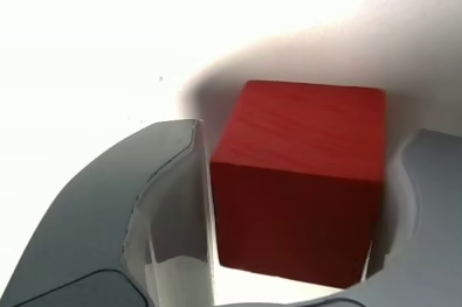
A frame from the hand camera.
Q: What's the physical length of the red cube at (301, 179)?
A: 2.1 in
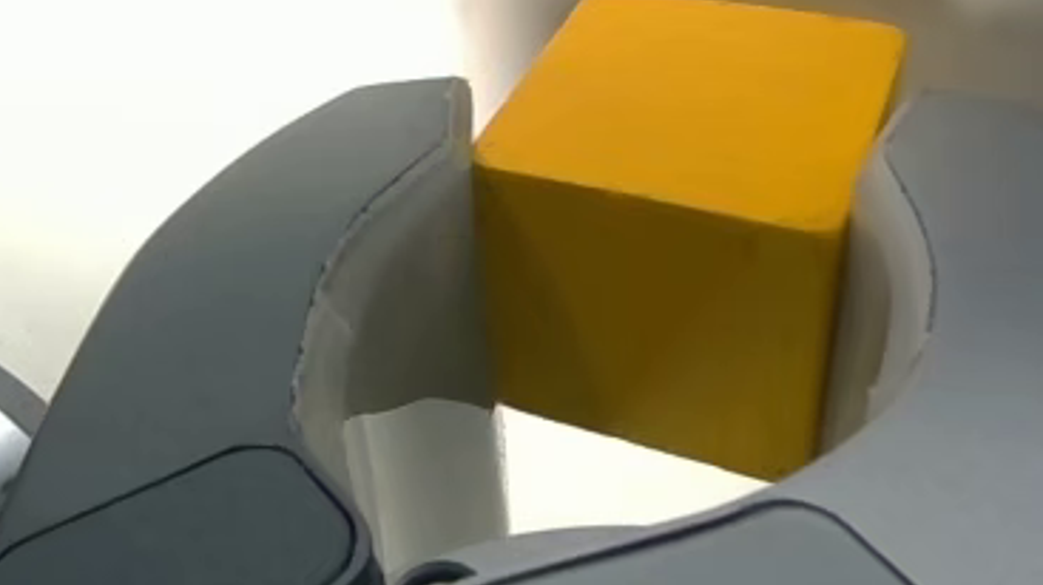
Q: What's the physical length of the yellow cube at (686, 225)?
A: 2.0 in
